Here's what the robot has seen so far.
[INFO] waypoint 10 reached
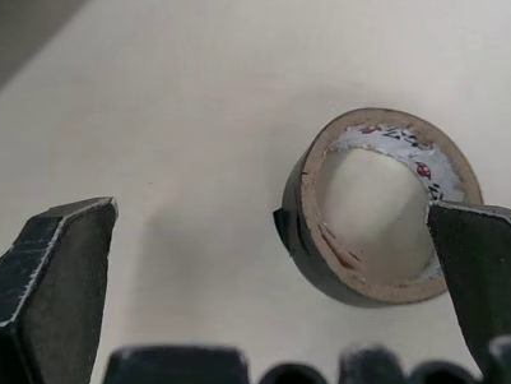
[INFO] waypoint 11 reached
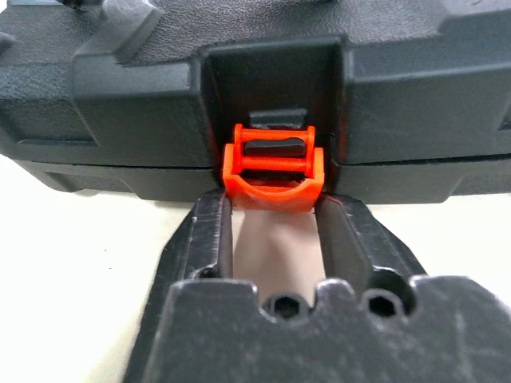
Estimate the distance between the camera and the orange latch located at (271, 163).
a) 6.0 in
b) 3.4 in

b) 3.4 in

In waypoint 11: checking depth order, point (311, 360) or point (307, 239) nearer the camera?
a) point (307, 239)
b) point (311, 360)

b) point (311, 360)

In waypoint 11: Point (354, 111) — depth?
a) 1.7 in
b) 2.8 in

b) 2.8 in

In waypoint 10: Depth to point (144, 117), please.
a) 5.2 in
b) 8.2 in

a) 5.2 in

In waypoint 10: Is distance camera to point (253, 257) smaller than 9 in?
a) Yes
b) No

a) Yes

